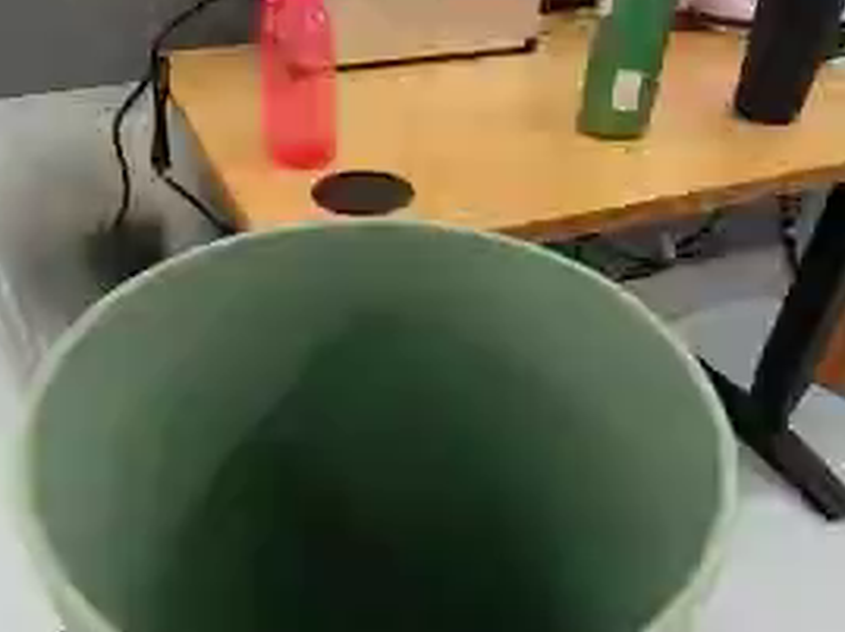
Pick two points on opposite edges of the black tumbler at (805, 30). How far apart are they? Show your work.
Actual size ~ 8.3 cm
Opposite edges: (756, 18), (836, 38)
Size in pixels = sqrt((836 - 756)**2 + (38 - 18)**2) = 82 px
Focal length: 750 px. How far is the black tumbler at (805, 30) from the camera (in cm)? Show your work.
Distance = focal length * actual size / size in pixels = 750 * 8.3 / 82 = 75.9 cm
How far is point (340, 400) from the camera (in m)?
0.129
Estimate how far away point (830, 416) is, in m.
1.565
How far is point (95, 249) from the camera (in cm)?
119.8
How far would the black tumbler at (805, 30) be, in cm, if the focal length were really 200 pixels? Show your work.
Distance = focal length * actual size / size in pixels = 200 * 8.3 / 82 = 20.2 cm
